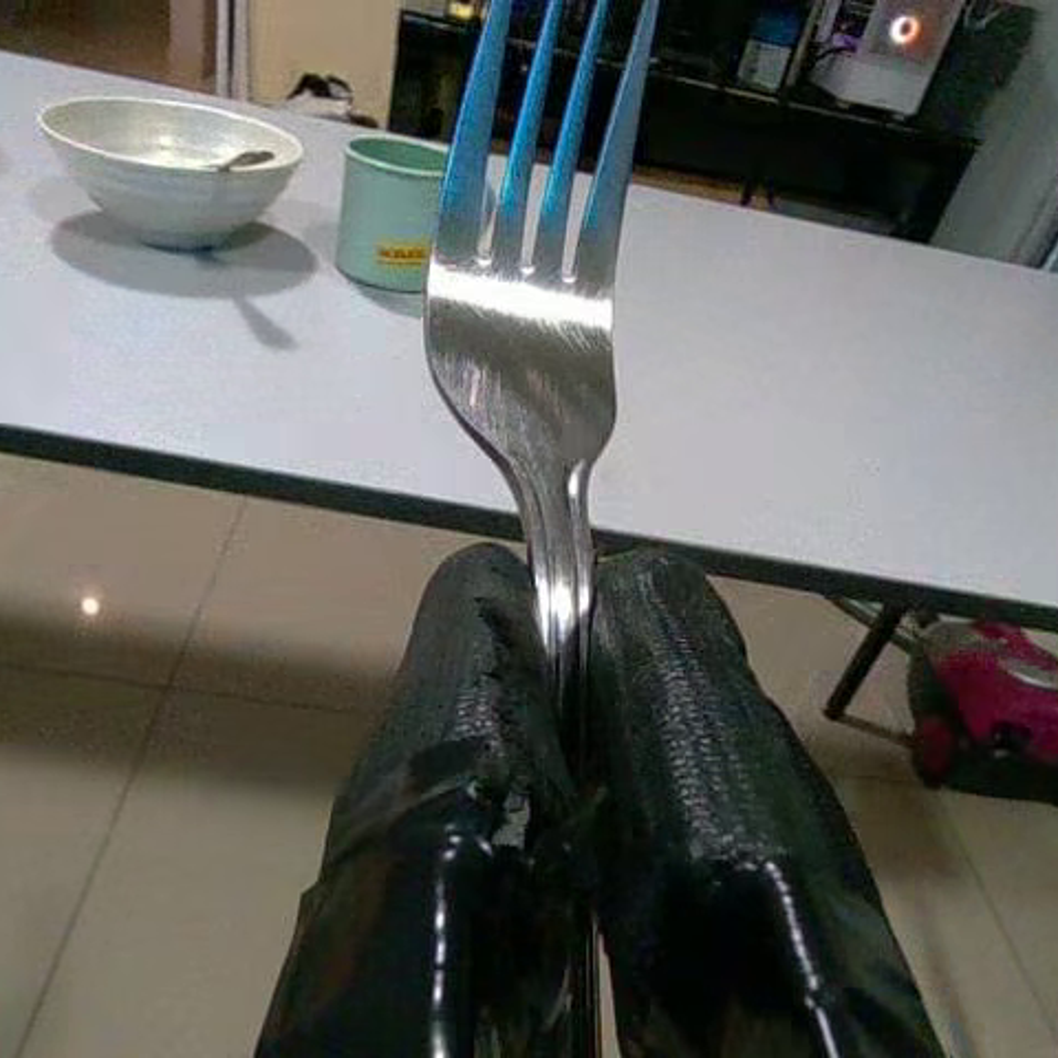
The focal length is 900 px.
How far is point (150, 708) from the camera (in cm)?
110.1
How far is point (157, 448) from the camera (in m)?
0.368
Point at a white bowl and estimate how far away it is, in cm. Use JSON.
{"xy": [146, 192], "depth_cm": 49.8}
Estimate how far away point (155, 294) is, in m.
0.492
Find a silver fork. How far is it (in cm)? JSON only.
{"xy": [519, 336], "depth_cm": 11.3}
